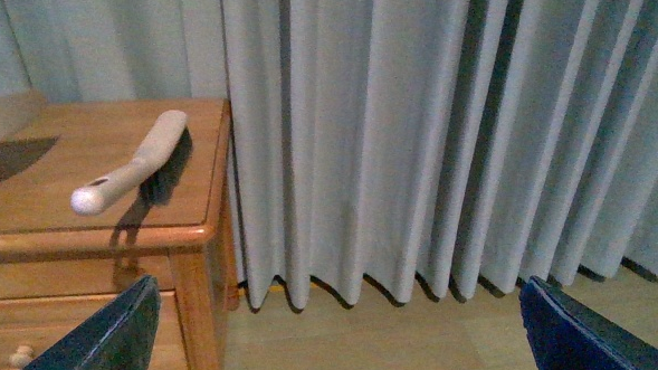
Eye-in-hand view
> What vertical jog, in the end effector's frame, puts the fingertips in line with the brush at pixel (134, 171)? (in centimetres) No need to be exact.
down by 13
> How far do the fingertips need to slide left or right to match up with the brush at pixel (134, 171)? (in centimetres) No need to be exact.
left by 17
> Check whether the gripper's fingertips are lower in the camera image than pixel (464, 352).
no
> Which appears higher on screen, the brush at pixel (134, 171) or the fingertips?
the brush at pixel (134, 171)
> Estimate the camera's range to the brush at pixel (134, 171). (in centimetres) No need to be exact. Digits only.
43
